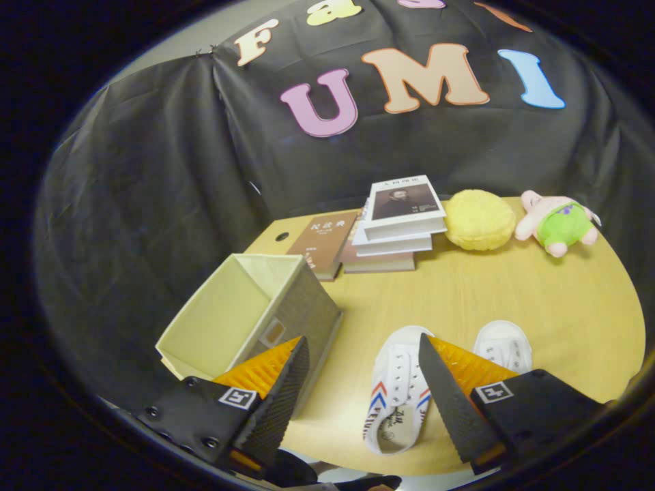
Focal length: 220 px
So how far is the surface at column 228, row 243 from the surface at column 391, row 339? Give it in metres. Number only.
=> 0.859
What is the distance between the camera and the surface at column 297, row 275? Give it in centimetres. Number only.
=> 31.1
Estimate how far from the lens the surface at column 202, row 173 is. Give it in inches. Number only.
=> 32.0
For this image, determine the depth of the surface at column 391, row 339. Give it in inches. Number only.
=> 11.8
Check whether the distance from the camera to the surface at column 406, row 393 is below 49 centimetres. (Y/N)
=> Y
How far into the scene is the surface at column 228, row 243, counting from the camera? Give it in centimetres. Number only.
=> 94.2
